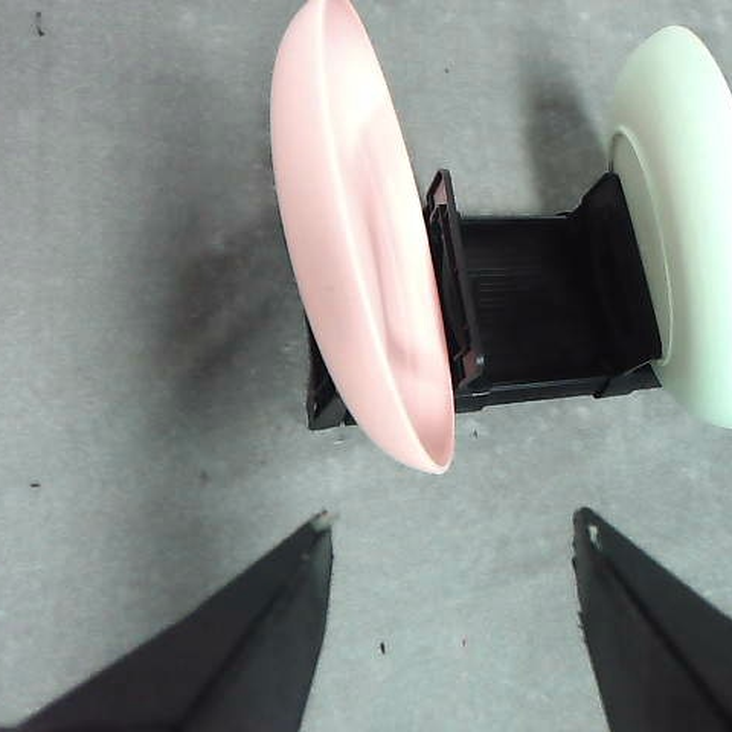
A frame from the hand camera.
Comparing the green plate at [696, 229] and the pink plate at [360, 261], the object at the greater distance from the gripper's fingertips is the green plate.
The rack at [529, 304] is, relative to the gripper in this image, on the right.
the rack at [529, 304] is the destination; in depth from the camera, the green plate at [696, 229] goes farther
